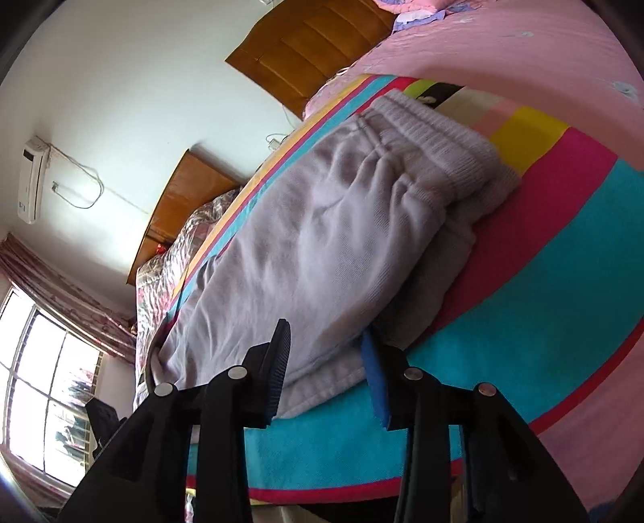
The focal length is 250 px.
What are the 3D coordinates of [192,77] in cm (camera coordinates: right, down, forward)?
(-81.4, -117.2, 104.1)

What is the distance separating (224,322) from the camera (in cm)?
24.0

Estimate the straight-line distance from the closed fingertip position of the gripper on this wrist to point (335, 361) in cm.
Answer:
1.8

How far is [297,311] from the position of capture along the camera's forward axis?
15.9cm

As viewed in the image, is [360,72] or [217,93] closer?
[360,72]

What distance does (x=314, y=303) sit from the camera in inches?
5.78

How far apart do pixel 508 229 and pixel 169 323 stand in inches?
28.35

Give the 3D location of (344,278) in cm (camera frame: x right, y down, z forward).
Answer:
(1.1, 0.6, 13.3)

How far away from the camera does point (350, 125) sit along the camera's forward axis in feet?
0.621

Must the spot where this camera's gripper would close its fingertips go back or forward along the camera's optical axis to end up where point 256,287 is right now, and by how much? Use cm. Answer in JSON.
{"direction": "forward", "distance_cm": 8.6}

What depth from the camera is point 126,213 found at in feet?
4.953

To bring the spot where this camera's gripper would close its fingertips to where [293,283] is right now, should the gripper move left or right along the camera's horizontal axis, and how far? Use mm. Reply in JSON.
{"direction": "left", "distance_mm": 23}

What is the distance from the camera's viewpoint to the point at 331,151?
0.636 feet

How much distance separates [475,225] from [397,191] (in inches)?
1.93

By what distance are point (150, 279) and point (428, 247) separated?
2.081 meters

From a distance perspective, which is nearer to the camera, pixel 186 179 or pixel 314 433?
pixel 314 433

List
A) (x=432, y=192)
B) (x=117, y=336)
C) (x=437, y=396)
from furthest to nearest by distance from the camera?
(x=117, y=336) > (x=432, y=192) > (x=437, y=396)

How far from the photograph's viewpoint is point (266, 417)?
0.214ft

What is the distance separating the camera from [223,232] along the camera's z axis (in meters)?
0.507

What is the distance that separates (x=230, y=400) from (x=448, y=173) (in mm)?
135

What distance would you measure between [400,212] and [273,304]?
0.388 feet

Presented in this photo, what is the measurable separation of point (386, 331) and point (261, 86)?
151.6 cm

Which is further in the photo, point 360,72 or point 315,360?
point 360,72

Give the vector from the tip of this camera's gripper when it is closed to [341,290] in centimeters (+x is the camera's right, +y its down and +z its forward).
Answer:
(0.8, -2.4, 0.3)

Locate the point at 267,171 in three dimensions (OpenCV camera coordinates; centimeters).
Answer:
(-11.7, -19.5, 47.4)

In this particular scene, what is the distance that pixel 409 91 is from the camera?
23.2 cm

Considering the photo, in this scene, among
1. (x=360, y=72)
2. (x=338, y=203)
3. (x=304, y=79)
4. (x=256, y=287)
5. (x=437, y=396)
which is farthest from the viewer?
(x=304, y=79)
